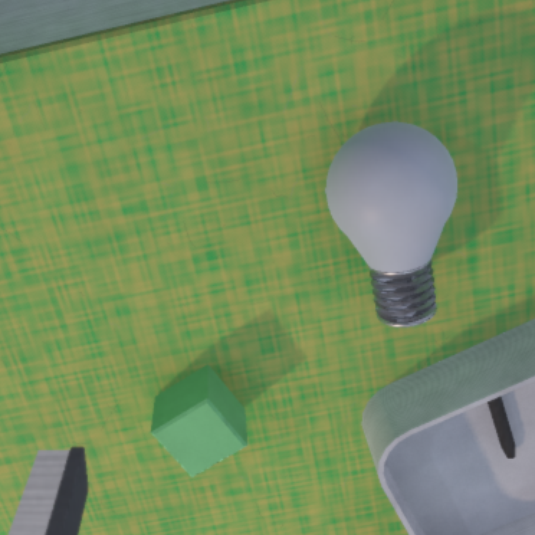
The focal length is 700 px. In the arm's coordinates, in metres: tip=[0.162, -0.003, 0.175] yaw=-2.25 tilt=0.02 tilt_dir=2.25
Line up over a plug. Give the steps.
Plug: at (502, 427)
Where the gripper would land: (256, 168)
Error right in the image ≈ 0.123 m
Error up in the image ≈ -0.127 m
Image right, in the arm's axes = (cos(yaw), sin(yaw)) = (cos(-2.25), sin(-2.25)) = (-0.628, -0.778)
Image up, in the arm's axes = (-sin(yaw), cos(yaw)) = (0.778, -0.628)
Move = error right * image right + error up * image up = 0.123 * (-0.628, -0.778) + (-0.127) * (0.778, -0.628) = (-0.176, -0.016) m
Goal = tip + move = (0.162, -0.003) + (-0.176, -0.016) = (-0.014, -0.019) m
Length of the move = sqrt((-0.176)^2 + (-0.016)^2) = 0.177 m
Lined up to begin with (within 0.02 m)? 0.177 >= 0.02, so no
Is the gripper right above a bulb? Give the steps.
Bulb: at (394, 213)
Where the gripper would land: (256, 168)
Error right in the image ≈ 0.047 m
Error up in the image ≈ -0.003 m
Image right, in the arm's axes = (cos(yaw), sin(yaw)) = (cos(-2.25), sin(-2.25)) = (-0.628, -0.778)
Image up, in the arm's axes = (-sin(yaw), cos(yaw)) = (0.778, -0.628)
Move = error right * image right + error up * image up = 0.047 * (-0.628, -0.778) + (-0.003) * (0.778, -0.628) = (-0.032, -0.035) m
Goal = tip + move = (0.162, -0.003) + (-0.032, -0.035) = (0.130, -0.038) m
Length of the move = sqrt((-0.032)^2 + (-0.035)^2) = 0.047 m
Lined up (within 0.02 m)? 0.047 >= 0.02, so no
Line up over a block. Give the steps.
Block: at (199, 422)
Where the gripper would land: (256, 168)
Error right in the image ≈ -0.025 m
Error up in the image ≈ -0.105 m
Image right, in the arm's axes = (cos(yaw), sin(yaw)) = (cos(-2.25), sin(-2.25)) = (-0.628, -0.778)
Image up, in the arm's axes = (-sin(yaw), cos(yaw)) = (0.778, -0.628)
Move = error right * image right + error up * image up = -0.025 * (-0.628, -0.778) + (-0.105) * (0.778, -0.628) = (-0.066, 0.085) m
Goal = tip + move = (0.162, -0.003) + (-0.066, 0.085) = (0.096, 0.082) m
Length of the move = sqrt((-0.066)^2 + 0.085^2) = 0.108 m
Lined up to begin with (within 0.02 m)? 0.108 >= 0.02, so no
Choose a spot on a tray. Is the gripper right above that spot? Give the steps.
Tray: at (466, 466)
Where the gripper would land: (256, 168)
Error right in the image ≈ 0.112 m
Error up in the image ≈ -0.156 m
Image right, in the arm's axes = (cos(yaw), sin(yaw)) = (cos(-2.25), sin(-2.25)) = (-0.628, -0.778)
Image up, in the arm's axes = (-sin(yaw), cos(yaw)) = (0.778, -0.628)
Move = error right * image right + error up * image up = 0.112 * (-0.628, -0.778) + (-0.156) * (0.778, -0.628) = (-0.192, 0.011) m
Goal = tip + move = (0.162, -0.003) + (-0.192, 0.011) = (-0.030, 0.008) m
Length of the move = sqrt((-0.192)^2 + 0.011^2) = 0.192 m
Lined up (within 0.02 m)? 0.192 >= 0.02, so no
